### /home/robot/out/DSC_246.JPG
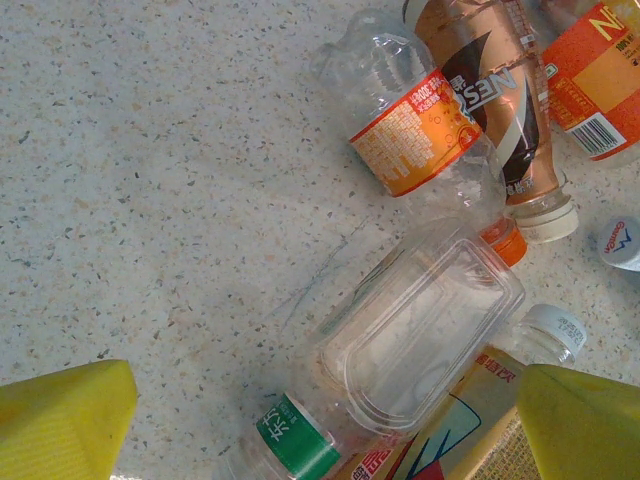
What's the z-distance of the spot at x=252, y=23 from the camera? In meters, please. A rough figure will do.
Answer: Its depth is about 0.24 metres.
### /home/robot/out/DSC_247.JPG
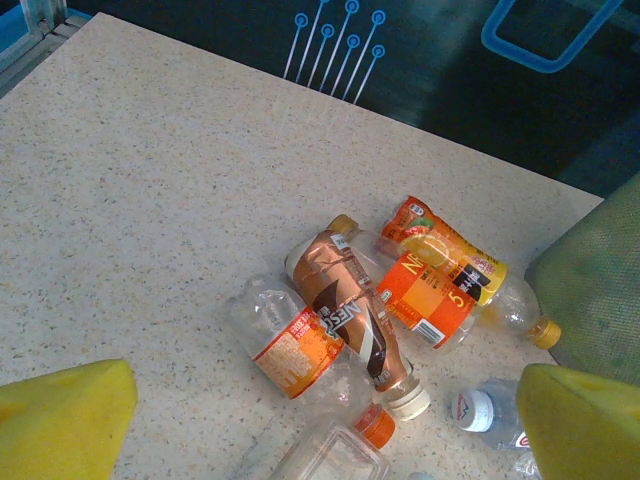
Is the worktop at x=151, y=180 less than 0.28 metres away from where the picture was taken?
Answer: no
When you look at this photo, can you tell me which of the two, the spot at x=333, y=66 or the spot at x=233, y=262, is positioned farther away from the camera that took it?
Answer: That's the spot at x=333, y=66.
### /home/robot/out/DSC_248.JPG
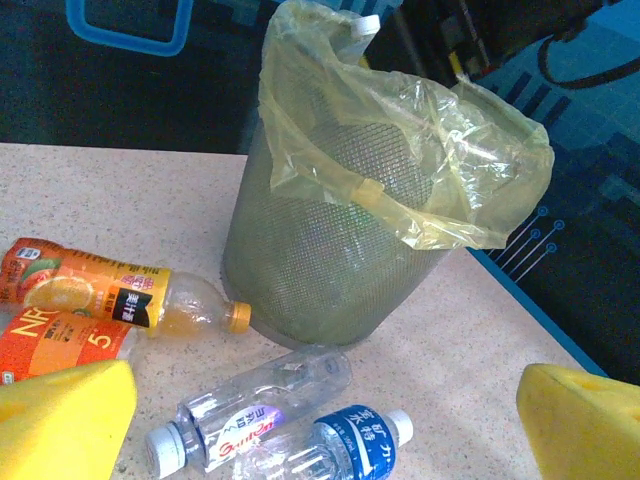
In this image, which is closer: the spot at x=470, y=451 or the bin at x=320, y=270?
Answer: The bin at x=320, y=270.
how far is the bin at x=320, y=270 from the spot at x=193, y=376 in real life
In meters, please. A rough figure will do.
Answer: About 0.15 metres apart.
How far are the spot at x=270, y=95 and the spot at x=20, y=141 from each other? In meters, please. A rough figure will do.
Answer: Just about 0.39 metres.
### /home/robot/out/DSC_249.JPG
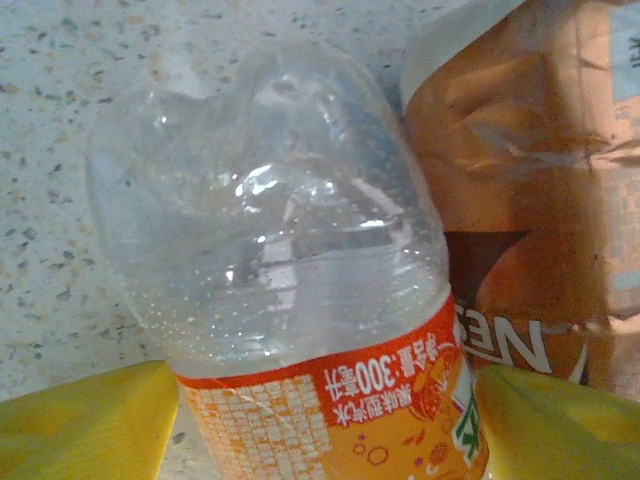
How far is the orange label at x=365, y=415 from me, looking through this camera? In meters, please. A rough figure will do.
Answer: The orange label at x=365, y=415 sits about 0.07 metres away.
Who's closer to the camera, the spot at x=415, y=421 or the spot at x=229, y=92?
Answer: Going with the spot at x=415, y=421.
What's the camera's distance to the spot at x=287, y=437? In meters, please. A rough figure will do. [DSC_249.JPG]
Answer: I'd say 0.07 metres.
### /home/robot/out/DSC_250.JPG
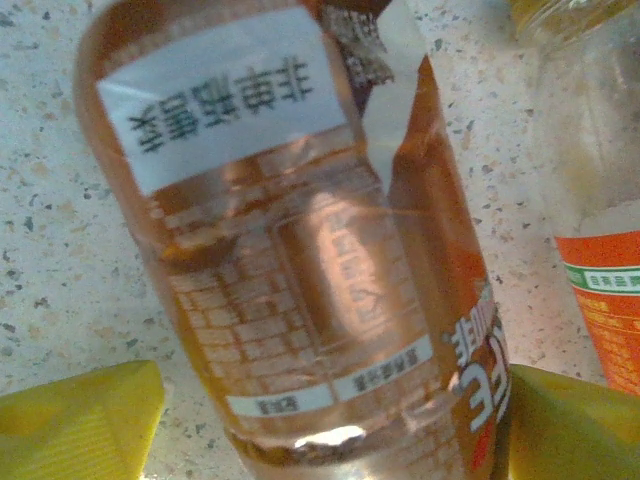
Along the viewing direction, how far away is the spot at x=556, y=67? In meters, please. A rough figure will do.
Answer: About 0.12 metres.
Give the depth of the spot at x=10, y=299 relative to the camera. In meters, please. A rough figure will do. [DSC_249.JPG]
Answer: The camera is 0.09 metres from the spot at x=10, y=299.
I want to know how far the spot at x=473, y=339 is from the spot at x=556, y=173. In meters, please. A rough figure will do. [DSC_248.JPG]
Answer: The distance is about 0.35 metres.
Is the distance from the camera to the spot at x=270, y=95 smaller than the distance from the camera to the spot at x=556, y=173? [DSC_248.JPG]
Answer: yes
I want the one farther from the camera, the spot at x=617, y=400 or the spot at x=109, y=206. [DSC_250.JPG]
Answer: The spot at x=109, y=206.
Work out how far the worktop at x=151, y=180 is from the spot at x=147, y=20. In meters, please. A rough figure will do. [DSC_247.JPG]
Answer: About 0.28 metres, straight-line.
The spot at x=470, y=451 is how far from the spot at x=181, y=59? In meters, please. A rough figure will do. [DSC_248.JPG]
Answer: That's roughly 0.59 metres.
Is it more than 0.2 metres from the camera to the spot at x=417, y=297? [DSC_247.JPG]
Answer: yes
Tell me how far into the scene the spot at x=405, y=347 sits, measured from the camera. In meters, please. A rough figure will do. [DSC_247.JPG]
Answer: Estimated at 0.37 metres.
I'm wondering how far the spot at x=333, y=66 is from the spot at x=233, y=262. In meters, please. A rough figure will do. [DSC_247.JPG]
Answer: It's about 0.34 metres.
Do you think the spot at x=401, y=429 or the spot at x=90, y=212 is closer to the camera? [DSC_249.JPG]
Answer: The spot at x=401, y=429 is the nearer one.
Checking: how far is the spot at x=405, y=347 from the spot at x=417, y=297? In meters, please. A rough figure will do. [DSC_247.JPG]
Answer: approx 0.06 metres
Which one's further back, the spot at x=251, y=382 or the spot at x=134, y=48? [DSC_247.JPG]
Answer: The spot at x=134, y=48 is farther.
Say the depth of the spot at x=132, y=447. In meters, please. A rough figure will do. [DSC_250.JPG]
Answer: Looks like 0.08 metres.
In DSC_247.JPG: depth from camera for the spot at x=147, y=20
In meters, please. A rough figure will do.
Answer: It's about 0.52 metres away.
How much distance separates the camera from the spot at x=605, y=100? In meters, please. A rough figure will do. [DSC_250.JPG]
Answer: 0.11 metres.
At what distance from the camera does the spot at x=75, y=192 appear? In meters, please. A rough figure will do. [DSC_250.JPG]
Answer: Close to 0.10 metres.
